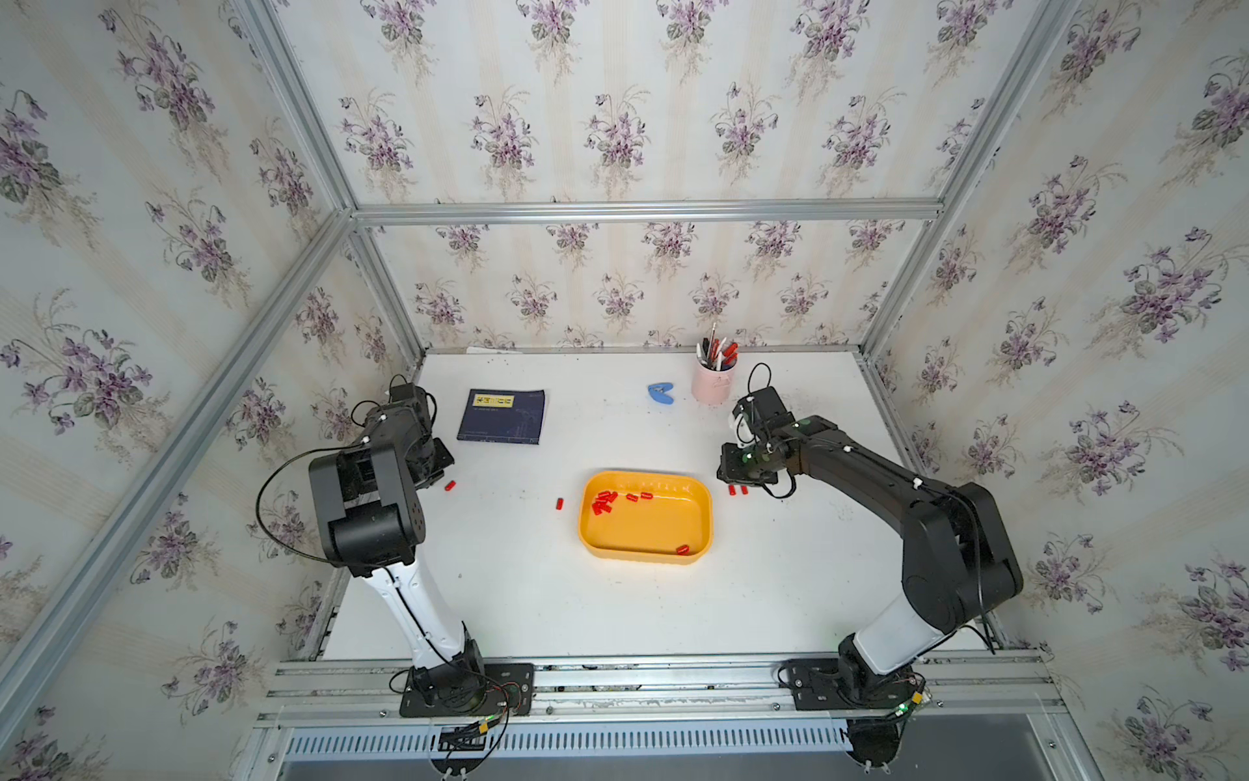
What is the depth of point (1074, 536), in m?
0.740
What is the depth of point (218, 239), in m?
0.675
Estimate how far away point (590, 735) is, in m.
0.713
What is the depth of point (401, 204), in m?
0.962
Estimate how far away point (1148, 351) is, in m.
0.651
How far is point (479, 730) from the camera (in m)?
0.711
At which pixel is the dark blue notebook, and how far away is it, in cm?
(488, 413), 107.8 cm
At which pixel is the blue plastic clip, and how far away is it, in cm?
(658, 390), 112.8 cm
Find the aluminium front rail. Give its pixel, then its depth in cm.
(961, 686), 75.8 cm
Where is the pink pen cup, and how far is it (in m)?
(710, 387), 1.077 m
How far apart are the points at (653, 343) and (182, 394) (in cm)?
92.5
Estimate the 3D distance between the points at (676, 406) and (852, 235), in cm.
53.9
